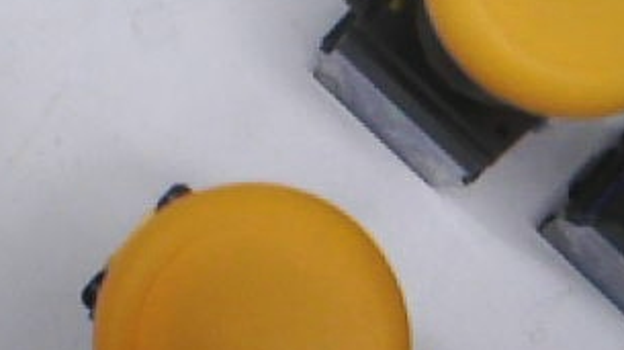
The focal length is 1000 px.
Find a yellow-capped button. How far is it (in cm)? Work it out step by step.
Pixel: (252, 320)
Opposite edges: (95, 345), (408, 345)
Size in the image = 408 - 95 = 313 px
Real size ~ 3.8 cm
Depth = focal length * real size / size in the image = 1000 * 3.8 / 313 = 12.1 cm
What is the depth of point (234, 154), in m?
0.20
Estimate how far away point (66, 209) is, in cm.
19.3
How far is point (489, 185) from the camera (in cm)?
19.9
